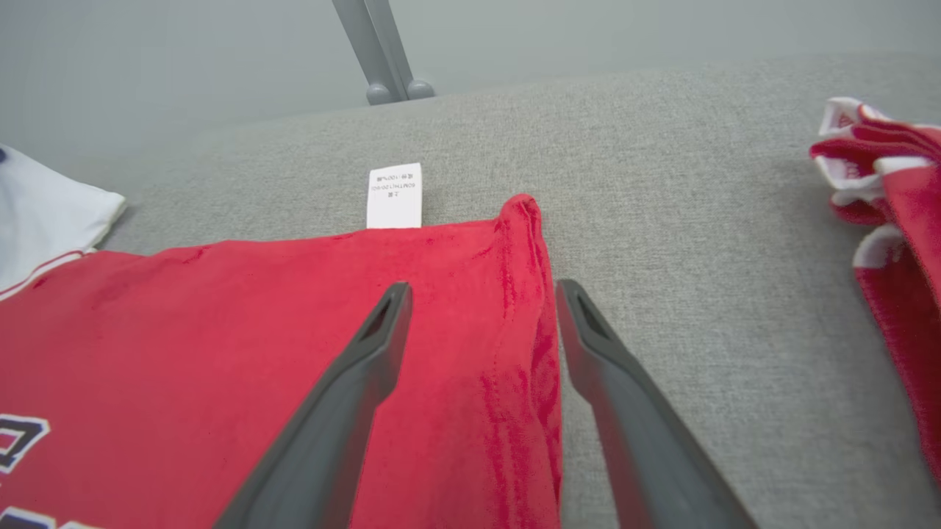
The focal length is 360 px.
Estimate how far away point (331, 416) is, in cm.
6.6
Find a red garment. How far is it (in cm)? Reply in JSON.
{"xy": [171, 347], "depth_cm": 15.3}
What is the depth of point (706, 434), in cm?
10.9
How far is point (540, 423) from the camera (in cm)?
11.4
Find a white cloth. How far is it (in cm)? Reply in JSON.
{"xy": [70, 217], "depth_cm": 24.1}
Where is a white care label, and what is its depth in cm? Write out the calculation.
Location: (393, 200)
Opposite edges: (394, 166), (394, 227)
Span in pixels = 227 - 166 = 61 px
Real span ≈ 3.0 cm
Depth = focal length * real span / span in pixels = 360 * 3.0 / 61 = 17.7 cm
